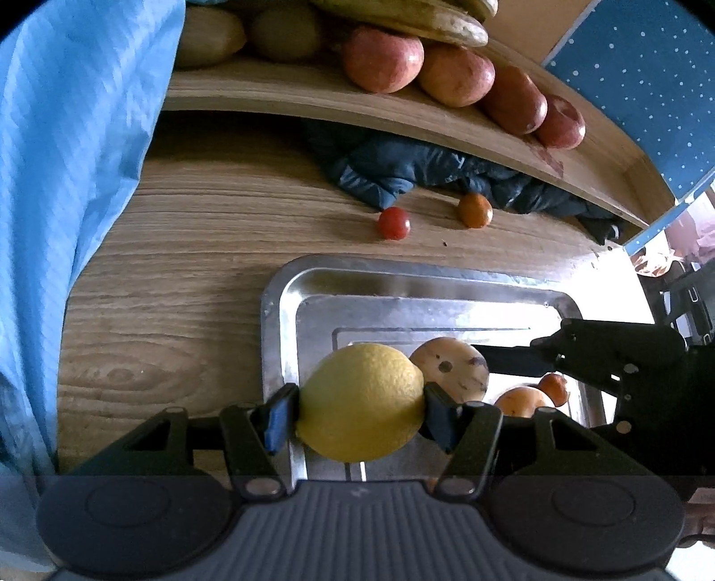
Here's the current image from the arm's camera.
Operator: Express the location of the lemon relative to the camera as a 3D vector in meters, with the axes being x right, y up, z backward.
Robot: (0.000, -0.037, -0.127)
